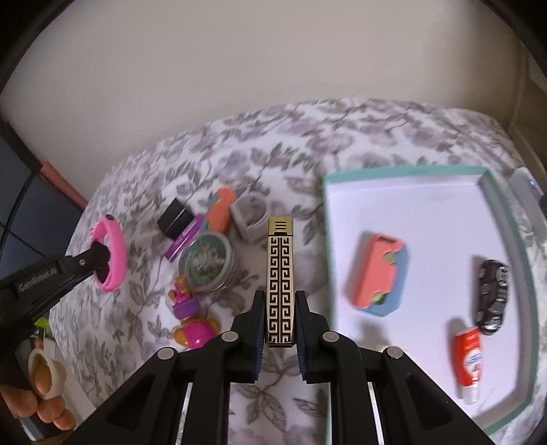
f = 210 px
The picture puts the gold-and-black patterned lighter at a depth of 0.111 meters.
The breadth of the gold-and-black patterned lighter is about 0.014 meters.
